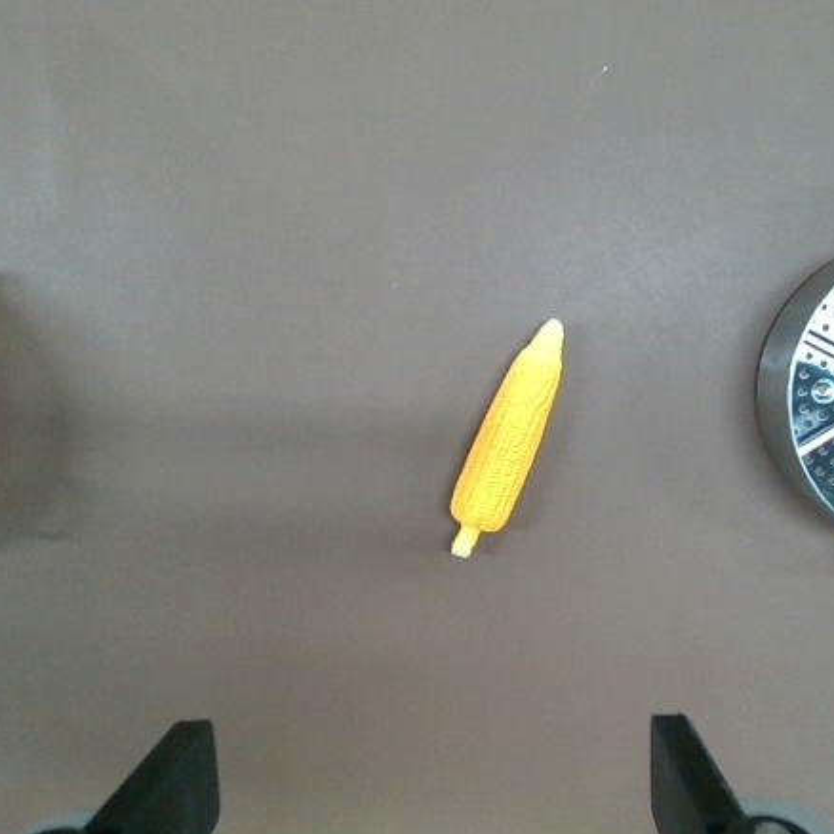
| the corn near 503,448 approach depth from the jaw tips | 43.0 cm |
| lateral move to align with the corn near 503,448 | Right 3.0 cm |
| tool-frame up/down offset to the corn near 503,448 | Up 1.9 cm |
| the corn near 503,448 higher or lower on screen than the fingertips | Higher |
